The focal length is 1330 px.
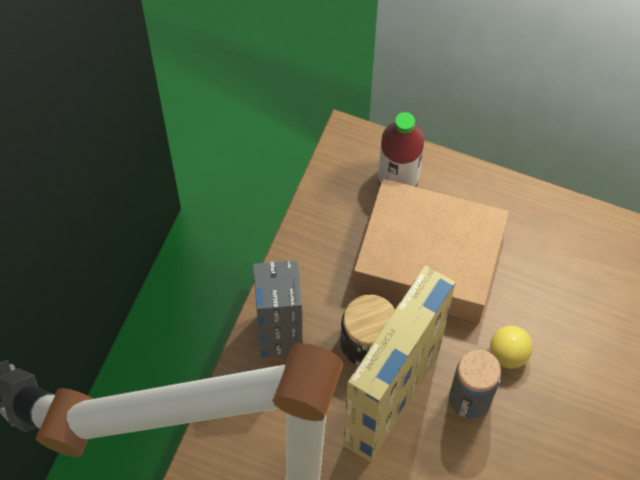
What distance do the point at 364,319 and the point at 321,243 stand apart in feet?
0.70

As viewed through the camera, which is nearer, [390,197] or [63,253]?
[390,197]

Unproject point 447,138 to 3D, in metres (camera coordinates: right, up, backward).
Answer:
(0.264, 0.210, -2.759)

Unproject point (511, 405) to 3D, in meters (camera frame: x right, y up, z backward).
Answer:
(0.300, -0.259, -2.089)

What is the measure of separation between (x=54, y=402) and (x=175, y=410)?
0.599 feet

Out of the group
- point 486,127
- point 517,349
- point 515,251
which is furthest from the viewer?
point 486,127

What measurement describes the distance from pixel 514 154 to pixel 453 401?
805mm

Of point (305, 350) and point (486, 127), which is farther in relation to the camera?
point (486, 127)

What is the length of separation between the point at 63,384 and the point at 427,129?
89.8 cm

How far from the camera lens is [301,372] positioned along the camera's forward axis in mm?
1328

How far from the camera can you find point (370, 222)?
214.7cm

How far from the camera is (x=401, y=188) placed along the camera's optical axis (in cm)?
217.4

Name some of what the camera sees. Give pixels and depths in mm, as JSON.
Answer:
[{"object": "box", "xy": [278, 307], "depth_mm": 1946}]

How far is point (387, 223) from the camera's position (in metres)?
2.15

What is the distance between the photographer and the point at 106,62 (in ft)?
7.29

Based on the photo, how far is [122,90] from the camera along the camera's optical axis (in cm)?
234.3

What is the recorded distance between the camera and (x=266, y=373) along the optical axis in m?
1.36

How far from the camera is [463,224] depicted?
214.6 centimetres
